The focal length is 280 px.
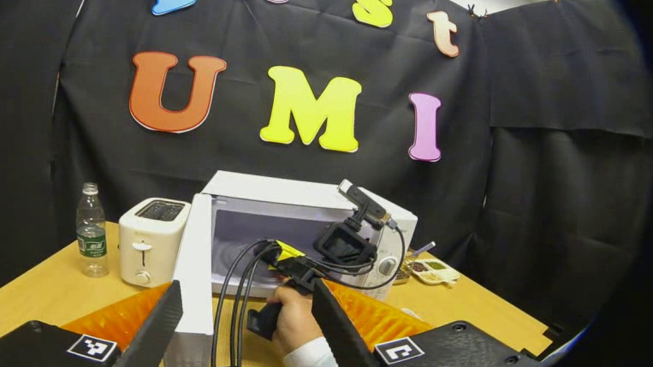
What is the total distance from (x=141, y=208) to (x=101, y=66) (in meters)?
0.561

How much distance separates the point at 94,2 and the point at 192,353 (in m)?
1.086

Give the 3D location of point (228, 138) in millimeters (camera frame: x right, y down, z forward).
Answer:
(-294, -156, 774)

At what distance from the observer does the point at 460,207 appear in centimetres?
104.8

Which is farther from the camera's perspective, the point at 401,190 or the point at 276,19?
the point at 401,190

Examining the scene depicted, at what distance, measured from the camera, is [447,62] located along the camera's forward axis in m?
0.962

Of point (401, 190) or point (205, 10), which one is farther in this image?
point (401, 190)

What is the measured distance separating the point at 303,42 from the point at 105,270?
3.056 feet

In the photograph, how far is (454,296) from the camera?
1.969 feet

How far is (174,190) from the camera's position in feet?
2.399

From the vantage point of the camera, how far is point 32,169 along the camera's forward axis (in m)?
0.435

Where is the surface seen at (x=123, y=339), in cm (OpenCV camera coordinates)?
(-7.1, 7.3, 6.8)

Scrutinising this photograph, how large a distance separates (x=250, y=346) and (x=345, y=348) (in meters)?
0.341

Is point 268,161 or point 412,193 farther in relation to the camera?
point 412,193

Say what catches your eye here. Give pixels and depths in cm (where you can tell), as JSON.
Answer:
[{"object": "wooden table", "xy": [45, 294], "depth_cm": 23.7}, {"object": "white toaster", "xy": [150, 241], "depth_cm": 38.4}, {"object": "white microwave", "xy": [311, 216], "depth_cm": 45.2}, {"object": "water bottle", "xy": [90, 232]}]

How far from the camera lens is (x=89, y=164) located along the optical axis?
0.600 m

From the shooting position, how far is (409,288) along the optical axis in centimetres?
64.2

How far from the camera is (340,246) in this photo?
1.223 feet
